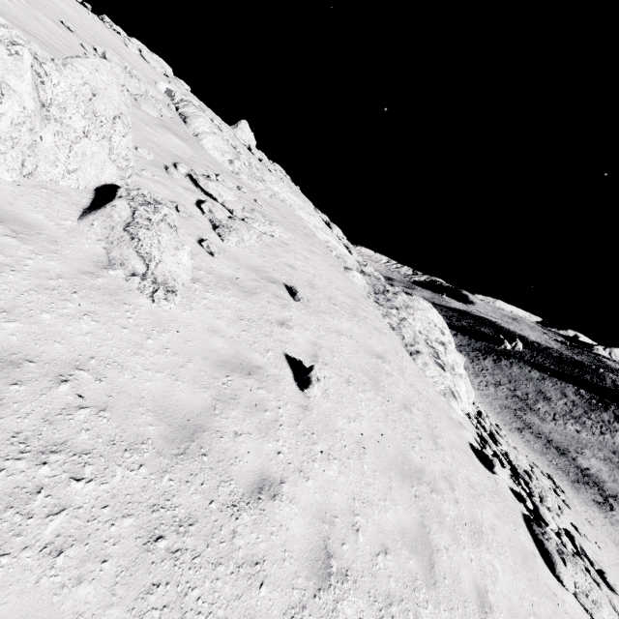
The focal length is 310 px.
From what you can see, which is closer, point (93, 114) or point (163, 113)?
point (93, 114)

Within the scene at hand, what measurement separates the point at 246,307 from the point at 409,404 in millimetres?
5587

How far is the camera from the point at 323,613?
10.8 ft

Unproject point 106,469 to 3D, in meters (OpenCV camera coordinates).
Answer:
(-1.98, 1.57, 3.03)

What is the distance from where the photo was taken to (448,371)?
625 inches

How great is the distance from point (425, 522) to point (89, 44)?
74.4ft

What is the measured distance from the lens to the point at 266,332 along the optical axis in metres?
6.90

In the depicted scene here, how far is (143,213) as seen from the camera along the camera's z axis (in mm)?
5973

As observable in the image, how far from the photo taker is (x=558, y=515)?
13477mm

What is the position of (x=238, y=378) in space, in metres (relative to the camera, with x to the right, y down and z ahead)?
(-1.20, 1.17, 5.21)

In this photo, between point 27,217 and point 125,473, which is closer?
point 125,473

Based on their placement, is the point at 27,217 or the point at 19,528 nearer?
the point at 19,528

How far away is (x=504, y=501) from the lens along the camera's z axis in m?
9.11

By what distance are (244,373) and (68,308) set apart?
2.70 metres

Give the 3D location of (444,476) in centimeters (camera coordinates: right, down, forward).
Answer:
(321, 397, 736)

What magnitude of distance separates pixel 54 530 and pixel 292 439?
3057 mm

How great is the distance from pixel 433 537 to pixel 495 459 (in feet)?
22.0

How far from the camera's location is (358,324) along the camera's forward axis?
11.4 meters

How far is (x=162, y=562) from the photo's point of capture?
2771 mm

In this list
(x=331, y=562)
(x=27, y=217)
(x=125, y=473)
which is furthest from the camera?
(x=27, y=217)

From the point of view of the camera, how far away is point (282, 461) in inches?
177

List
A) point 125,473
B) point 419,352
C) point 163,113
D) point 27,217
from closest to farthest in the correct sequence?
point 125,473 → point 27,217 → point 419,352 → point 163,113

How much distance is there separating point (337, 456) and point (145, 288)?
435 cm
